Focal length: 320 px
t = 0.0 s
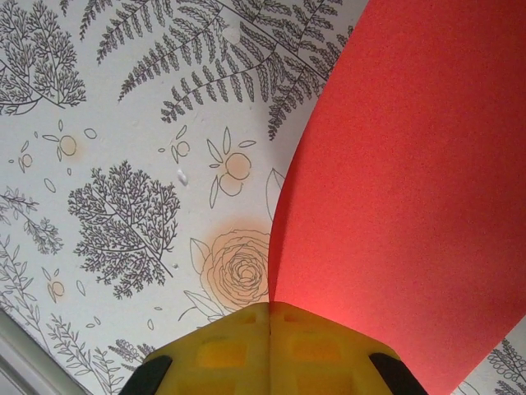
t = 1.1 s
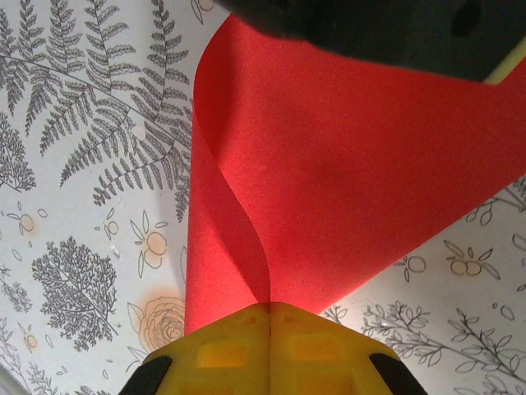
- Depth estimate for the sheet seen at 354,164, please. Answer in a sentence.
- The sheet seen at 354,164 appears at a camera distance of 11.1 centimetres.
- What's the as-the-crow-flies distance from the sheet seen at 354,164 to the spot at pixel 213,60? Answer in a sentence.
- The sheet seen at 354,164 and the spot at pixel 213,60 are 6.5 centimetres apart.
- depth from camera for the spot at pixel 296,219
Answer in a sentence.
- The camera is separated from the spot at pixel 296,219 by 12.1 centimetres.
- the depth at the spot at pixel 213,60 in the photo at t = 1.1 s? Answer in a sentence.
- The range from the camera to the spot at pixel 213,60 in the photo at t = 1.1 s is 11.9 centimetres.
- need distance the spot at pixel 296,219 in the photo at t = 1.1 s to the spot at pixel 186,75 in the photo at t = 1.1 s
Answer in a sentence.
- As the crow flies, the spot at pixel 296,219 in the photo at t = 1.1 s to the spot at pixel 186,75 in the photo at t = 1.1 s is 6.9 centimetres.
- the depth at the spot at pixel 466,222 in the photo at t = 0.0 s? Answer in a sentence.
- Relative to the camera, the spot at pixel 466,222 in the photo at t = 0.0 s sits at a depth of 10.9 centimetres.
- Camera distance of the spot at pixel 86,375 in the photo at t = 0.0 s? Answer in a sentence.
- The spot at pixel 86,375 in the photo at t = 0.0 s lies at roughly 16.4 centimetres from the camera.
